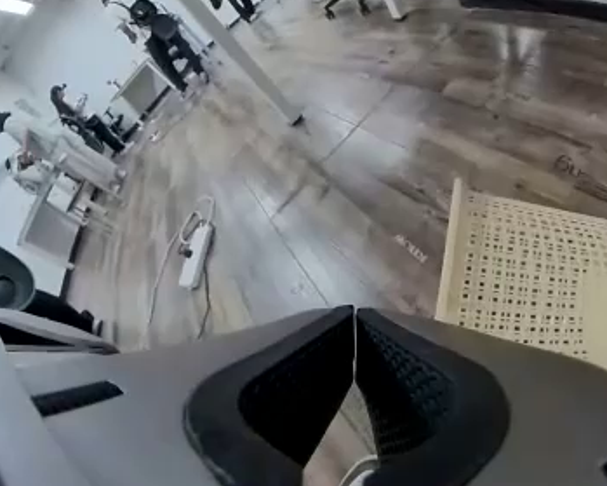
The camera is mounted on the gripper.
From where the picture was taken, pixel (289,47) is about 4.9 feet away.
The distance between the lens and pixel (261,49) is 6.2 feet.
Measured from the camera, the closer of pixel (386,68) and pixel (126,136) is pixel (386,68).
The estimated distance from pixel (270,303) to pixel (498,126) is 2.4 feet.
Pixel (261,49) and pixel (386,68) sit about 5.5 feet from each other.
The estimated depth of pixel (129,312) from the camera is 4.1 feet.
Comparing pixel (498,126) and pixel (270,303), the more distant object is pixel (270,303).
